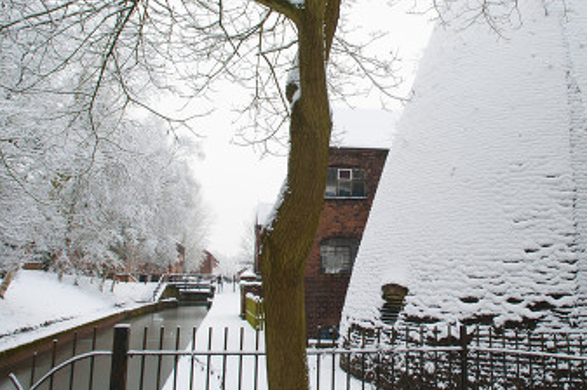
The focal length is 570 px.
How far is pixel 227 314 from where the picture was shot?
31296mm

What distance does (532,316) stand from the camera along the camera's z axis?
26.5 ft

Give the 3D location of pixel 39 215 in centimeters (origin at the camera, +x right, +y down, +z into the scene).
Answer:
(-811, 55, 2070)

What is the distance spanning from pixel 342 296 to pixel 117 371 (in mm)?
15306

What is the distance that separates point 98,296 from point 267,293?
115ft

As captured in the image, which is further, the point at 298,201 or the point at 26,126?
the point at 26,126

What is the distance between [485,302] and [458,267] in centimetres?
73

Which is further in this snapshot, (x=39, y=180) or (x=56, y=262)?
(x=56, y=262)

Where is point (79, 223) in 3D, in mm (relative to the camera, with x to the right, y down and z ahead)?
(-9923, 1237, 29870)

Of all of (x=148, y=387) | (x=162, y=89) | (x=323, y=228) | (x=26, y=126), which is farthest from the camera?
(x=323, y=228)

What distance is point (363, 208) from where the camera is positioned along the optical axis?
802 inches

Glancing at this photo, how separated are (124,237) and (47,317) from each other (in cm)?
928

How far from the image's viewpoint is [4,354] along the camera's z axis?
16684mm

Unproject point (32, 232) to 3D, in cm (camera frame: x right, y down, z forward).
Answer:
(-852, 115, 2123)

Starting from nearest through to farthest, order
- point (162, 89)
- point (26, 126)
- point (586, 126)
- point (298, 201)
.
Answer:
point (298, 201) → point (162, 89) → point (586, 126) → point (26, 126)

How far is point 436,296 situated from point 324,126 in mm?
5392

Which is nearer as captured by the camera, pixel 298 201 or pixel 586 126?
pixel 298 201

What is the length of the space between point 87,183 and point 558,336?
24508 mm

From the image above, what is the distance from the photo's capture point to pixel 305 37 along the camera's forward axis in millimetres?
4624

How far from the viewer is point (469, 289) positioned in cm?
872

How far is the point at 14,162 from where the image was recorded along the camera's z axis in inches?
648

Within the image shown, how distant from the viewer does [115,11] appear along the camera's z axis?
19.5 ft

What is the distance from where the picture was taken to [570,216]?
8346mm
